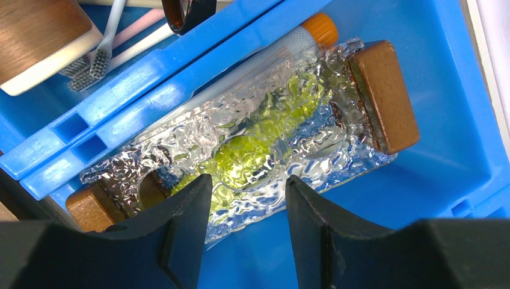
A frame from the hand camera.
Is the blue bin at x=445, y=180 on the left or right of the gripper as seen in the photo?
right
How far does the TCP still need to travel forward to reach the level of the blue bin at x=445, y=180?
That'd be 0.7 centimeters.
